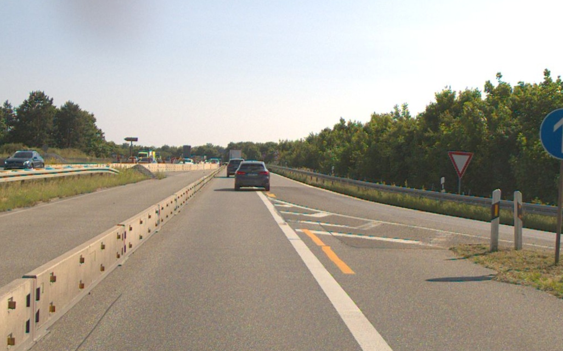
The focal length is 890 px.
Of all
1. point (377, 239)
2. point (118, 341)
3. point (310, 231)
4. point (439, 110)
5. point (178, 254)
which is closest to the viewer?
point (118, 341)

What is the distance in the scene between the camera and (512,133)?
3995cm

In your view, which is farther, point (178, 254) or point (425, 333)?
point (178, 254)

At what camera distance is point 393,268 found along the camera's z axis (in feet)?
41.8

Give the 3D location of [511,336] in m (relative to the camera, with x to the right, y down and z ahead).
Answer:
(2.02, 1.35, 7.88)

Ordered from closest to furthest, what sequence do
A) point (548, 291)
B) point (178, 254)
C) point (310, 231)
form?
point (548, 291) < point (178, 254) < point (310, 231)

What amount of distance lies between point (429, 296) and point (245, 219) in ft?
42.6

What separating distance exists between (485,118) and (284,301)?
3420 cm

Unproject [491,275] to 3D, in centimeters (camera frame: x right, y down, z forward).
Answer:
(281, 128, 1192)

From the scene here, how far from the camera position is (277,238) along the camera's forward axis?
679 inches

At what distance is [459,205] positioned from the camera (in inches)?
1291

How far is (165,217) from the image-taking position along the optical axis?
19.9 meters

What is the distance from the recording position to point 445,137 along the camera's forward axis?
47886 millimetres

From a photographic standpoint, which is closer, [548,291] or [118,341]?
[118,341]

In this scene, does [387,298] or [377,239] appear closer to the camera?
[387,298]

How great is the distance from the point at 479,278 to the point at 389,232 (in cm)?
752

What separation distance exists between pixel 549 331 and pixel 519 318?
0.67 m

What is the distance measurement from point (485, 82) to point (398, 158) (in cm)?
838

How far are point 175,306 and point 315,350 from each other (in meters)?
2.33

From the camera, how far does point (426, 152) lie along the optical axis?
4878cm

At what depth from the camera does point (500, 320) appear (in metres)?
8.70

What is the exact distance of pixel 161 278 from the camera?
443 inches

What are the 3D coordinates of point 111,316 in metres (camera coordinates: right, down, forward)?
(-1.62, 1.28, 8.43)
